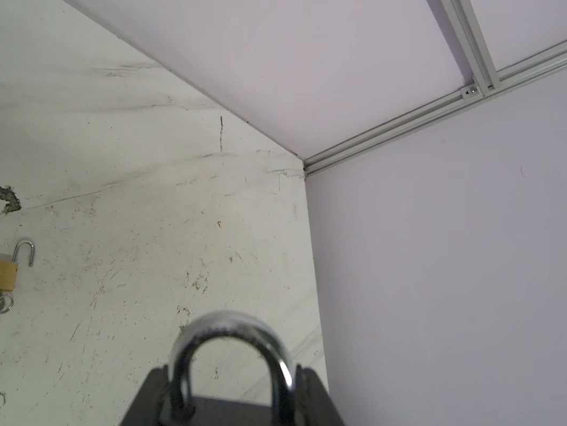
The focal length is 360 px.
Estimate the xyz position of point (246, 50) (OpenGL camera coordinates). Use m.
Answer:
(-0.065, 0.253, -0.578)

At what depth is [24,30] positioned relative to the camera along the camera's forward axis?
37.3 centimetres

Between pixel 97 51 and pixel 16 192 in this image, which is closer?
pixel 16 192

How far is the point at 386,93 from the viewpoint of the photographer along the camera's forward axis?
28.51 inches

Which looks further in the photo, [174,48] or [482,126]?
[482,126]

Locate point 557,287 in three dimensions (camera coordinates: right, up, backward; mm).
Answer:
(406, -102, -617)

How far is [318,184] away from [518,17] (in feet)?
1.544

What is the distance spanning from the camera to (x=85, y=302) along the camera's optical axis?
365 millimetres

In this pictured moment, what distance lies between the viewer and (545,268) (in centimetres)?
63.0

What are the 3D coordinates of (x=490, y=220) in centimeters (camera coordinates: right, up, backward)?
(35.1, -0.9, -68.4)

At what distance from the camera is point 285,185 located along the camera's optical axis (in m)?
0.772

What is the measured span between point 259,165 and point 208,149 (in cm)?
14.0

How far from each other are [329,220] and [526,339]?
39.5 cm

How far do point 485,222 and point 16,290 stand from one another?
70.8 centimetres

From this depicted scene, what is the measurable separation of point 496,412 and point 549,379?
0.089 meters

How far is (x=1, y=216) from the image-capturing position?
0.313 meters

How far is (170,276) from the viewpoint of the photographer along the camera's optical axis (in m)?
0.465

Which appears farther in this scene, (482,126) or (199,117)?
(482,126)

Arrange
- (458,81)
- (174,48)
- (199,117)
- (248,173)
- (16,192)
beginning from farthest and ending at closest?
(458,81)
(248,173)
(199,117)
(174,48)
(16,192)

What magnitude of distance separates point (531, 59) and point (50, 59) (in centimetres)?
76.3

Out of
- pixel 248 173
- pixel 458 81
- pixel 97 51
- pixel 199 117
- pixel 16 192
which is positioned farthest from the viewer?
pixel 458 81

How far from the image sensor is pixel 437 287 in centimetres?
70.9

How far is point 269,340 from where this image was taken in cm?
8.0
